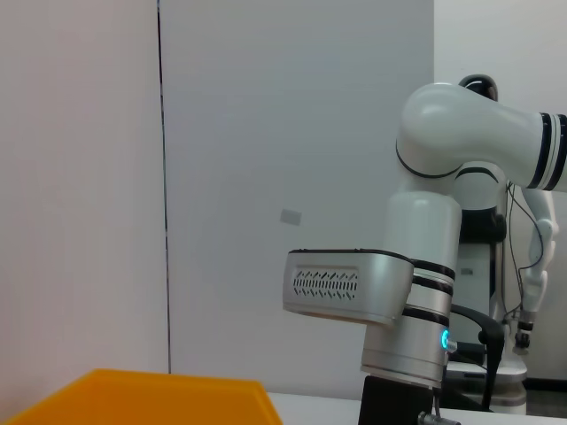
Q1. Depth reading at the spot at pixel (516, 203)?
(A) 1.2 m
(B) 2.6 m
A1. B

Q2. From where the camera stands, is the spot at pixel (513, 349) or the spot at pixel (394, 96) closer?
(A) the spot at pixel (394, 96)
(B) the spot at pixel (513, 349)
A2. A

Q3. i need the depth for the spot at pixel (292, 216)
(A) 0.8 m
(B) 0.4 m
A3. A

